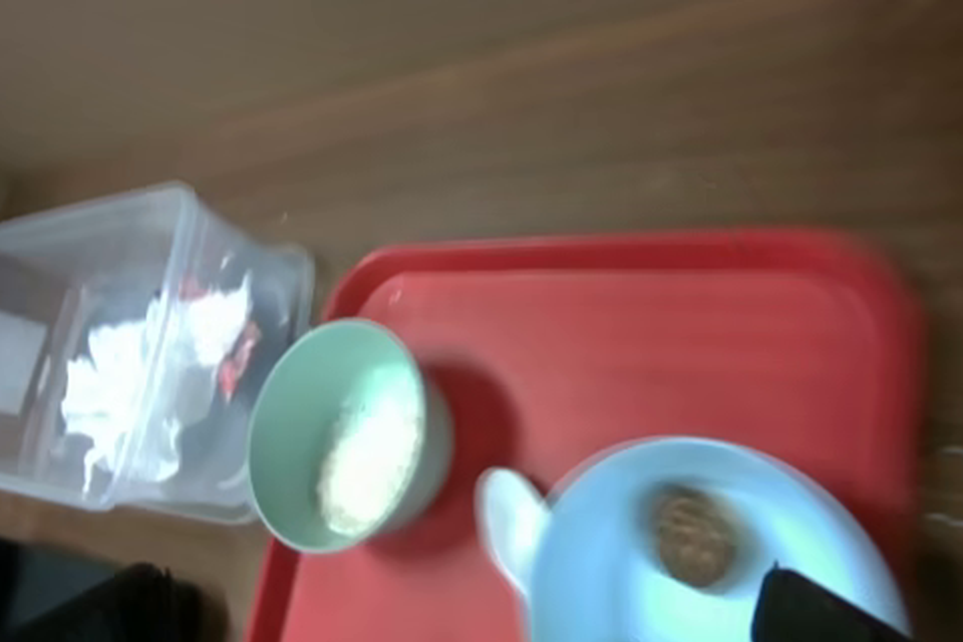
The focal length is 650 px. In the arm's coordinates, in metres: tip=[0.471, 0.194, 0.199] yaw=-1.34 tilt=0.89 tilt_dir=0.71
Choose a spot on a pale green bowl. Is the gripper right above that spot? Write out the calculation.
Pale green bowl: at (350, 350)
Going straight down, the gripper lands at: (702, 589)
Gap right in the image: about -0.173 m
Gap up in the image: about 0.124 m
Image right, in the arm's axes = (cos(yaw), sin(yaw)) = (cos(-1.34), sin(-1.34)) = (0.229, -0.973)
Image up, in the arm's axes = (-sin(yaw), cos(yaw)) = (0.973, 0.229)
Move = gap right * image right + gap up * image up = -0.173 * (0.229, -0.973) + 0.124 * (0.973, 0.229) = (0.081, 0.197) m
Target = tip + move = (0.471, 0.194) + (0.081, 0.197) = (0.552, 0.391) m
Distance to move = sqrt(0.081^2 + 0.197^2) = 0.213 m
Lined up (within 0.02 m)? 0.213 >= 0.02, so no
